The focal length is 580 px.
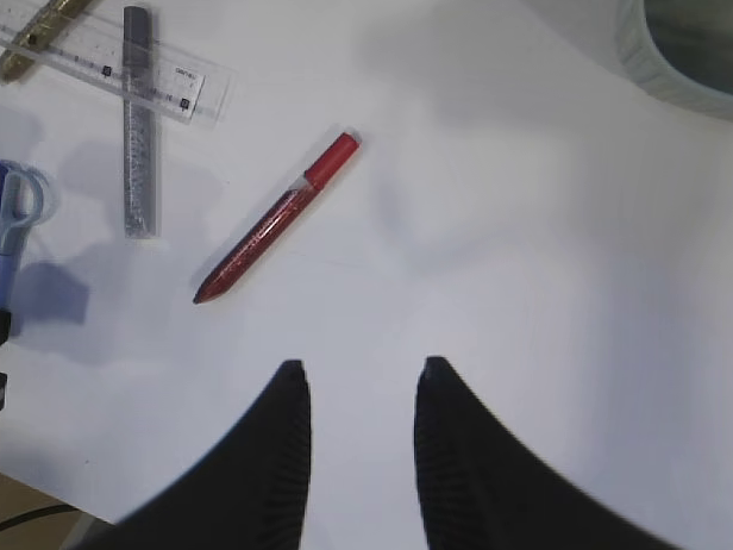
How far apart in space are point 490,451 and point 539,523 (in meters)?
0.02

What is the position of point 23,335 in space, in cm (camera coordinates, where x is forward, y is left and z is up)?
(37.8, 22.0, -3.8)

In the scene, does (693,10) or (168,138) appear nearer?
(693,10)

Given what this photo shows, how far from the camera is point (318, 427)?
347 millimetres

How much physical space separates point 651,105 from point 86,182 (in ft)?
1.05

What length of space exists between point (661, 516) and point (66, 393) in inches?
14.00

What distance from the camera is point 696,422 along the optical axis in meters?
0.30

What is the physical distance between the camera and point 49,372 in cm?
37.8

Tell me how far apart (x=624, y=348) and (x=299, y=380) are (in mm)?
248

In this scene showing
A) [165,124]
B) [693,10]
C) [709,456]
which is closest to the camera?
[693,10]

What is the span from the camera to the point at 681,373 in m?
0.30

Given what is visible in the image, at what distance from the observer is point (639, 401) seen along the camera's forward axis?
0.31m

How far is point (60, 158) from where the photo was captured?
35.6 centimetres

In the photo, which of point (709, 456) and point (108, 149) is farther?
point (108, 149)

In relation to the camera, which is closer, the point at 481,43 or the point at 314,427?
the point at 481,43

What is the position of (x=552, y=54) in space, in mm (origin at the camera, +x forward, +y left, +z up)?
(293, -94, 112)

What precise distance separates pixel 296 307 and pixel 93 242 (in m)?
0.13

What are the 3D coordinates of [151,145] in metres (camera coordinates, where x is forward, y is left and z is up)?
(0.341, 0.126, 0.076)

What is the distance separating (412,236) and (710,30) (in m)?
0.17

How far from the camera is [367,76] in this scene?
31.3 cm

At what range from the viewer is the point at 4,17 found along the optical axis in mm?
345

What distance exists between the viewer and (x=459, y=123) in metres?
0.31

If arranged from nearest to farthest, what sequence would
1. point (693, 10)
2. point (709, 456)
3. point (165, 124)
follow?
point (693, 10), point (709, 456), point (165, 124)
